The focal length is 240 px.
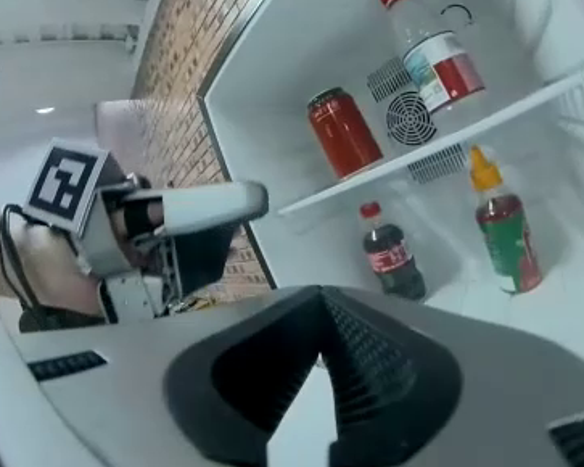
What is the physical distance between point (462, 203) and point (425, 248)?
0.10 meters

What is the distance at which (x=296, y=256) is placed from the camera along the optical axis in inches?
14.47

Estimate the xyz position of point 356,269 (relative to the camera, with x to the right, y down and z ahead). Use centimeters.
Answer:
(11.0, 6.5, 42.3)

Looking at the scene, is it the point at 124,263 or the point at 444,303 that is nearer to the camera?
the point at 124,263

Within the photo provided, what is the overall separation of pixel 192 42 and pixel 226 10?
1.007 ft

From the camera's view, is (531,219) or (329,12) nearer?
(329,12)

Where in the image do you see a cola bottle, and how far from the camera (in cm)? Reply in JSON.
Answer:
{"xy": [390, 253], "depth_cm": 31.7}

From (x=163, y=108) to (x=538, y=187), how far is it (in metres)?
1.70

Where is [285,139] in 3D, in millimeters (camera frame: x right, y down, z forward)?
(-13, -152, 375)

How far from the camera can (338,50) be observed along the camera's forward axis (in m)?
0.27

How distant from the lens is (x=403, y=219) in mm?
388

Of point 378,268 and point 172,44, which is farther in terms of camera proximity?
point 172,44

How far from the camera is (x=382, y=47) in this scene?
267 mm

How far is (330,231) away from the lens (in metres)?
0.41

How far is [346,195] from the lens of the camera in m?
0.43

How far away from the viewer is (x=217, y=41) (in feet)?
2.39

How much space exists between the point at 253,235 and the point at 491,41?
411mm

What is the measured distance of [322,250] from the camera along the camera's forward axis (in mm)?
393
